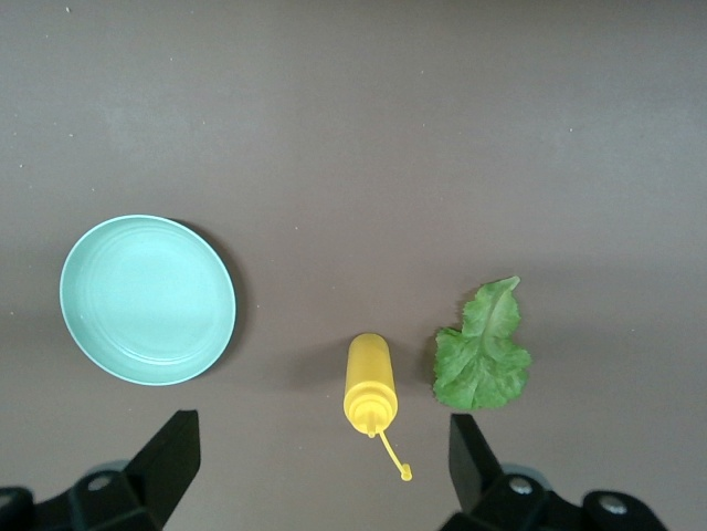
<question>To line the yellow squeeze bottle at <369, 382> up horizontally with the green lettuce leaf at <481, 354> in the image, which way should it not slide, left or right?</question>
<answer>left</answer>
<question>From the camera's view, which side of the green lettuce leaf at <481, 354> faces away from the yellow squeeze bottle at <369, 382>, left or right, so a sideways reach there won't hit the yellow squeeze bottle at <369, 382>?</question>
<answer>right</answer>
